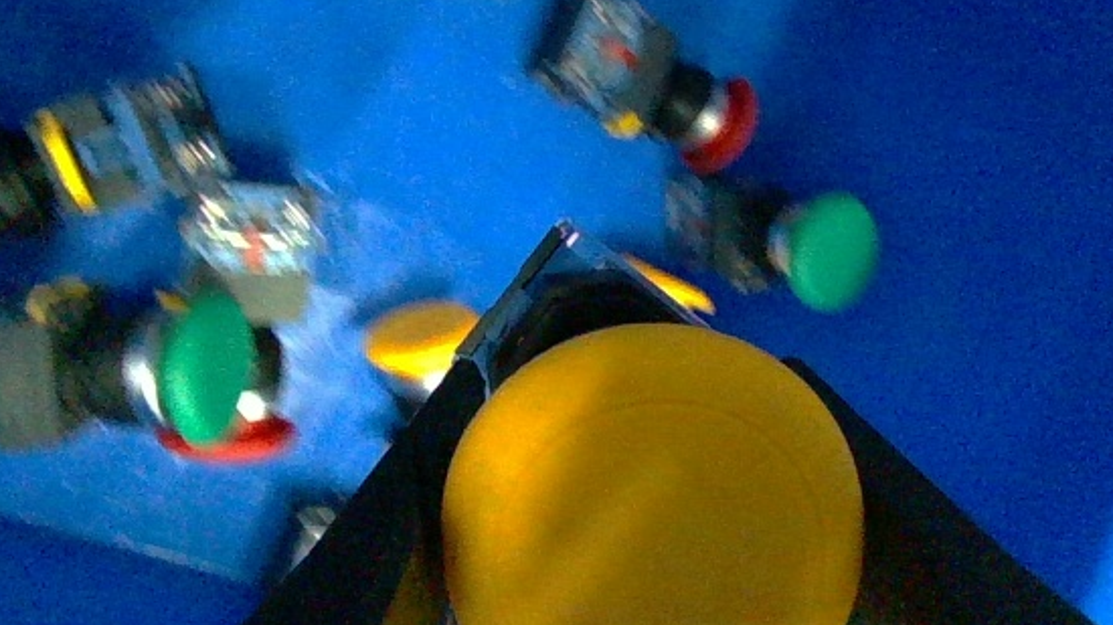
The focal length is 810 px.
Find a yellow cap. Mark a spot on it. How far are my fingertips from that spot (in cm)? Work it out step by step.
Where the fingertips would meet: at (613, 382), depth ≈ 10.2 cm
Yellow cap: at (652, 498), depth ≈ 6.9 cm
Ahead = object depth − fingertip depth = 6.9 − 10.2 = -3.3 cm
Right of the fingertips ≈ 0.1 cm
Down from the fingertips ≈ 0.3 cm
Total distance = √(ahead² + right² + down²) = √((-3.3)² + 0.1² + 0.3²) = 3.3 cm
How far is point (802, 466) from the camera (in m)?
0.07
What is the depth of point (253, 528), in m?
0.25
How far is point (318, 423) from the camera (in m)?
0.25
